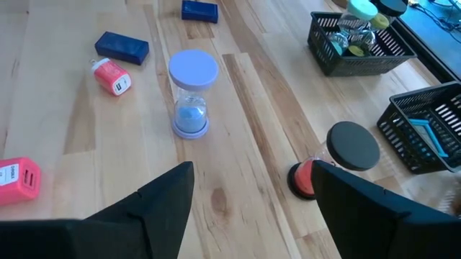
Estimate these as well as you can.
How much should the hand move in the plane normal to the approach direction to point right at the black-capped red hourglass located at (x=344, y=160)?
right: 7.8 cm, down: 3.4 cm
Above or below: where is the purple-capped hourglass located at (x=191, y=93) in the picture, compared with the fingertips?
above
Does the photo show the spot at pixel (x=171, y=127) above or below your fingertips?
above
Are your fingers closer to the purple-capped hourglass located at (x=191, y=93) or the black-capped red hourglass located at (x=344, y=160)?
the black-capped red hourglass
